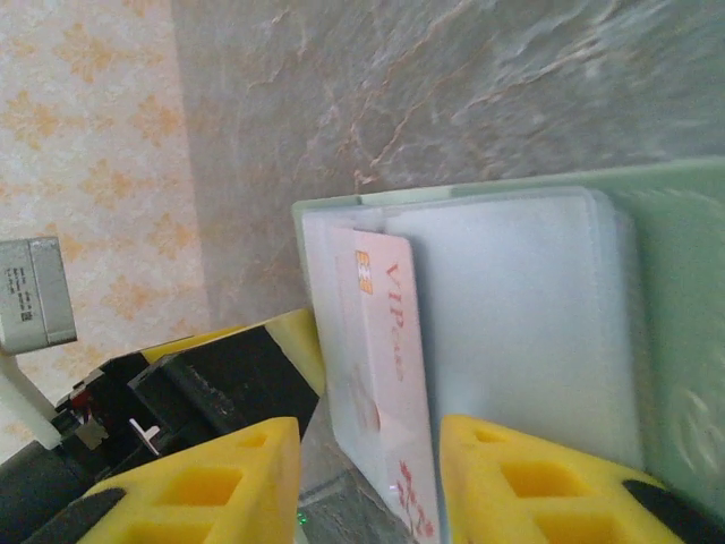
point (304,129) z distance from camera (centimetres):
18
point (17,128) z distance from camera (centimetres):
47
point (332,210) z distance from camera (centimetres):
15
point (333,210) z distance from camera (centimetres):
15
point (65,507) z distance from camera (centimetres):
16
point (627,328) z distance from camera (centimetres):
7
